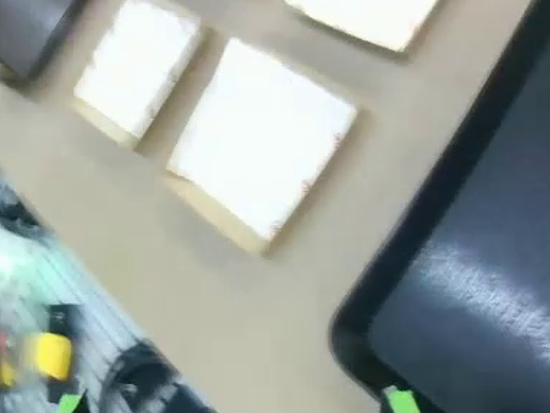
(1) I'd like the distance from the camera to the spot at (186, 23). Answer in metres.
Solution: 0.508 m
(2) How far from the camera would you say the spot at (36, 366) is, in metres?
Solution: 0.722 m
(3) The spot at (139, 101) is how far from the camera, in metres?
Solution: 0.531 m
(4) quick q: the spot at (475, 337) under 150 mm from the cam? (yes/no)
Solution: no
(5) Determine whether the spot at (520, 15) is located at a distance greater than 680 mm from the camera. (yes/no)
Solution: no
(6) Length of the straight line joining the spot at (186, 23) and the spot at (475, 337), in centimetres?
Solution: 39.4 cm
